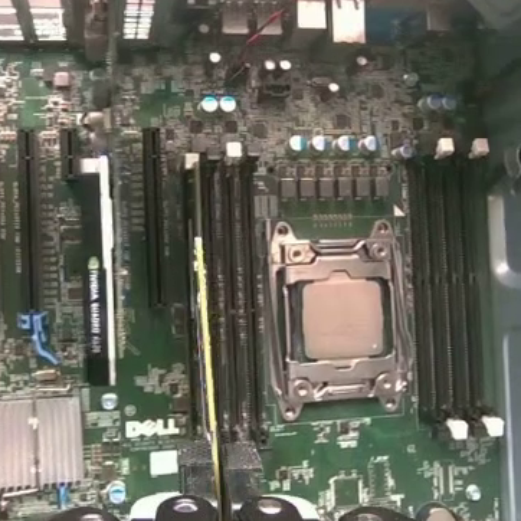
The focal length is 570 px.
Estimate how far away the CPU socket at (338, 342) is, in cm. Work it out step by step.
Physical span ≈ 8.2 cm
Opposite edges: (336, 240), (340, 399)
Span in pixels = √((340 - 336)² + (399 - 240)²) = 159 px
Depth = focal length · physical span / span in pixels = 570 · 8.2 / 159 = 29.4 cm
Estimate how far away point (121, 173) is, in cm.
29.0
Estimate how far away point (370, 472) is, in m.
0.303
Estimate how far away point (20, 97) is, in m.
0.285
